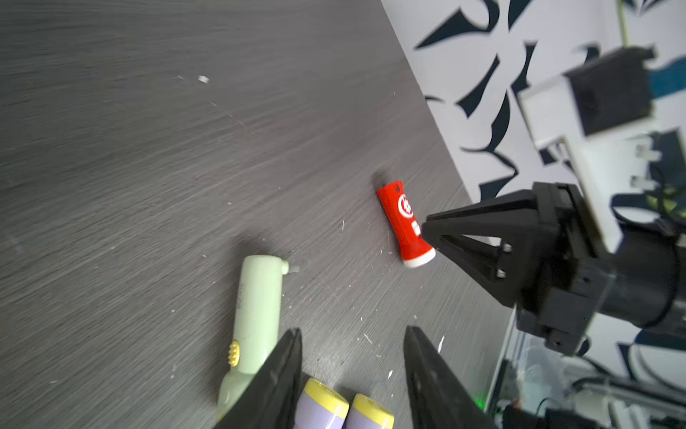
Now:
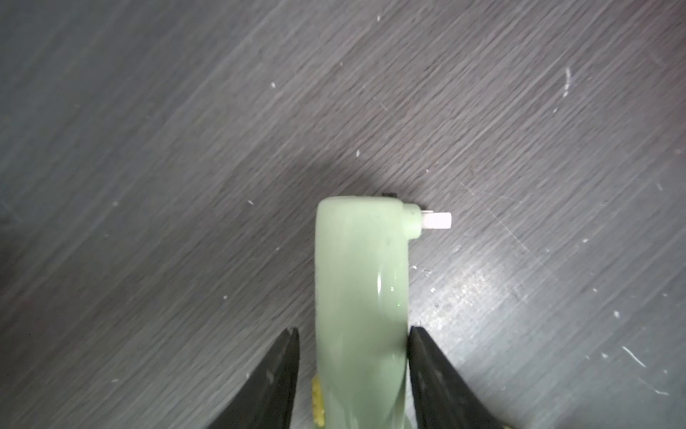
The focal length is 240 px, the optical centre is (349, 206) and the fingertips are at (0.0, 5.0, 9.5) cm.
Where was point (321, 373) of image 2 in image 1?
[241, 341]
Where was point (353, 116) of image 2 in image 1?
[264, 223]
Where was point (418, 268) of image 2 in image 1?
[285, 296]
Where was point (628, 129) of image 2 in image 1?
[361, 244]
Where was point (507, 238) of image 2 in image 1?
[322, 283]
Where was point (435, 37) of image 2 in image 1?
[299, 200]
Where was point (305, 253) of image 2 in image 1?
[229, 285]
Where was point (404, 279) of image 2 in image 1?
[279, 299]
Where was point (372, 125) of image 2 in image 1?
[271, 228]
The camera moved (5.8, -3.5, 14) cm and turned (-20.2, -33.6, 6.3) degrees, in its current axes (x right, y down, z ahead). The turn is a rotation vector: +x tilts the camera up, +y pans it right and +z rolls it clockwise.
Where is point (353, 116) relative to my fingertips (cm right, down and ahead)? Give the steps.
Same point in image 1: (264, 223)
Lens distortion: small
Corrected for the turn = (264, 223) rotated by (20.2, 33.6, -6.3) degrees = (408, 136)
Disparity in x = 408 − 353 = 55 px
Pixels from centre = 408 − 349 = 59 px
Depth = (focal length × move right − pixels from centre × move ahead) / disparity = (240 × 5.8 − 59 × 14) / 55 = (1392 − 826) / 55 = 566 / 55 = 10.3 cm
Right of the camera ≈ 0.2 cm
Down from the camera ≈ -3.6 cm
Offset = (right, down, depth) − fingertips = (0.2, -3.6, 10.3) − (0.0, 5.0, 9.5) = (0.2, -8.6, 0.8) cm
Would the fingertips close on that exact spot? no
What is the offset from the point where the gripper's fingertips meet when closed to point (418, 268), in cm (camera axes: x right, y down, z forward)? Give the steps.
Same point in image 1: (285, 296)
Lens distortion: small, but non-square pixels can throw off triangulation
Estimated depth ≈ 11.6 cm
Right of the camera ≈ 3.3 cm
Down from the camera ≈ 2.8 cm
Offset = (right, down, depth) − fingertips = (3.3, 2.8, 11.6) − (0.0, 5.0, 9.5) = (3.3, -2.2, 2.1) cm
Would the fingertips close on that exact spot? no
